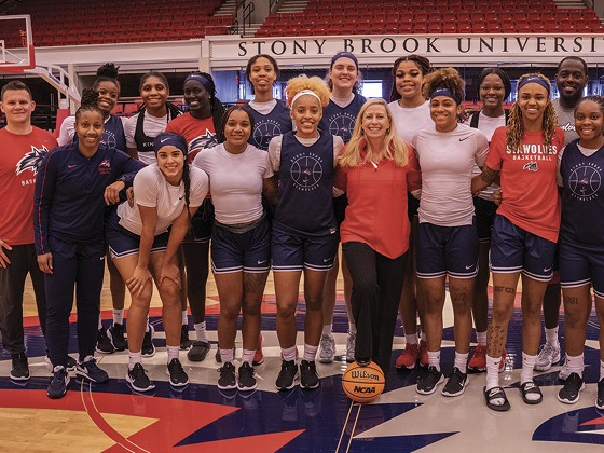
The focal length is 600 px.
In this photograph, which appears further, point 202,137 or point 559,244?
point 202,137

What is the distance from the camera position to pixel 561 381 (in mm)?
3117

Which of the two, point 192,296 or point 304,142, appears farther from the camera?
point 192,296

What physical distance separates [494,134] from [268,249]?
1.28m

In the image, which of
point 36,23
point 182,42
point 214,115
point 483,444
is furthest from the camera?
point 36,23

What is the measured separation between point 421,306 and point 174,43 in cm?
1301

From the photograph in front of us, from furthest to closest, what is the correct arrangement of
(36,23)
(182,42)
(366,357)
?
(36,23) → (182,42) → (366,357)

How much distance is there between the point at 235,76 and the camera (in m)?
16.2

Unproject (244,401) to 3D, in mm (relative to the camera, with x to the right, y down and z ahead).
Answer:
(-285, 878, 3023)

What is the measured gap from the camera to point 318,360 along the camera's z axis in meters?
3.54

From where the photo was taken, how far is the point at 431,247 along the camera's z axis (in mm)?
2954

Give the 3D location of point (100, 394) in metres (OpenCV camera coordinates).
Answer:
(-1.04, 0.87, 3.20)

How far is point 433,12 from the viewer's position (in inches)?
596

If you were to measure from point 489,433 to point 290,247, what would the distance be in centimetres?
129

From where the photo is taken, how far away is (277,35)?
48.5ft

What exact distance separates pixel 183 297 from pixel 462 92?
80.7 inches

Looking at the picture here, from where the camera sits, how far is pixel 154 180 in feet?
9.88

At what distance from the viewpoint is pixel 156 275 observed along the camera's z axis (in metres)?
3.23

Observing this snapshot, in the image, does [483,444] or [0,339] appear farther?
[0,339]

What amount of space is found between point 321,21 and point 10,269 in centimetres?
1372

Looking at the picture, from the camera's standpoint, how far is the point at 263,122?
3.34 meters

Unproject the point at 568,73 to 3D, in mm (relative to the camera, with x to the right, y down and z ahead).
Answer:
(1411, -808, 3081)

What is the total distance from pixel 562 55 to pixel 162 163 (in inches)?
475
